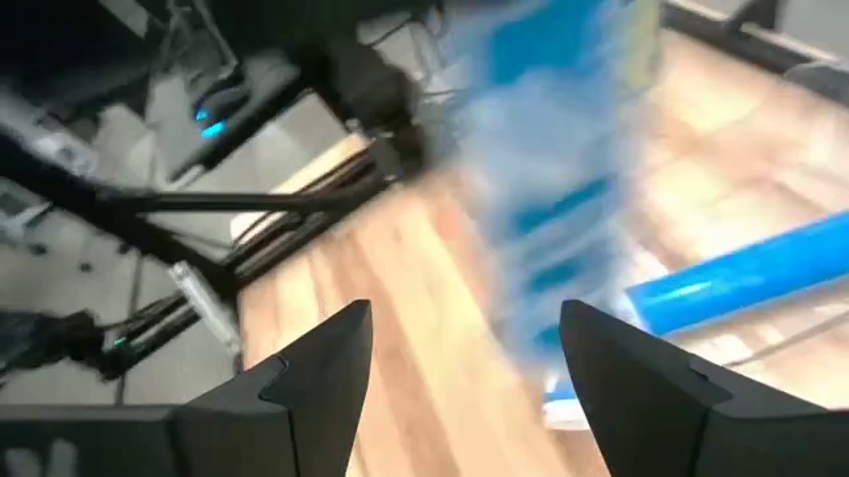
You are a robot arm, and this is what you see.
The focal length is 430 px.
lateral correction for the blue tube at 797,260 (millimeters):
right: 268
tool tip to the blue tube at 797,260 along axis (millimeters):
199
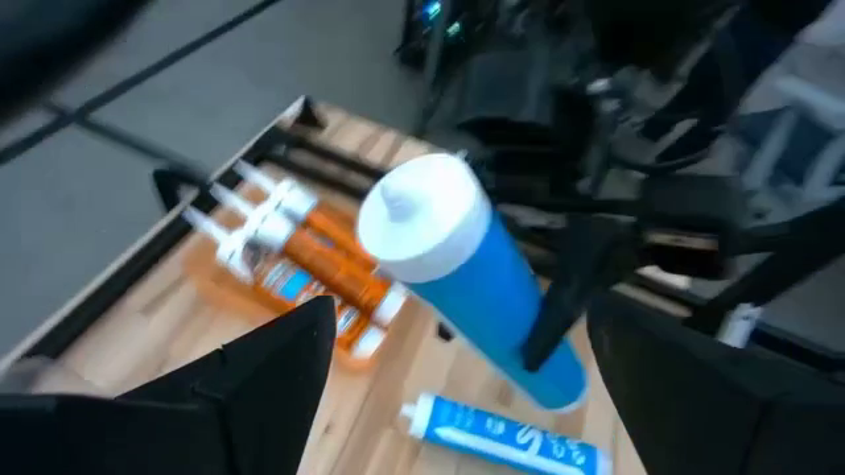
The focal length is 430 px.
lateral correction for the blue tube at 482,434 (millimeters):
right: 48
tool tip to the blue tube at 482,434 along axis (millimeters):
253
